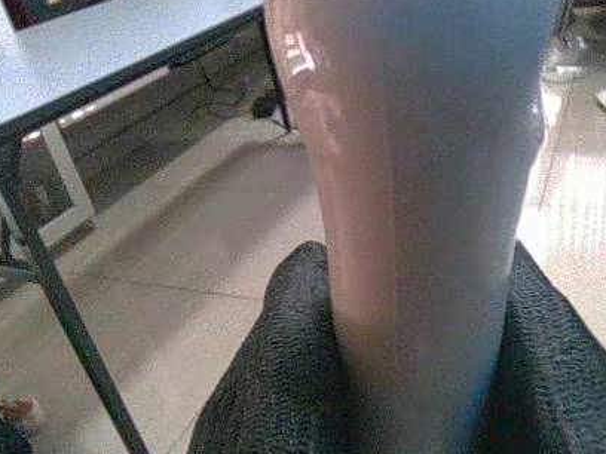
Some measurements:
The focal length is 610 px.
**Straight-line distance, the surface at 431,321 to the surface at 220,408? Measure in centimetres.**
2.5 cm

**Estimate the distance from the camera to the surface at 5,144. Measure in centimetres.**
77.3 cm

**How far from the camera would you say the surface at 143,435 is? Measure in centimetres.**
111.4 cm

**Estimate the camera's range to the surface at 318,379. Measure in centimetres.**
6.6 cm

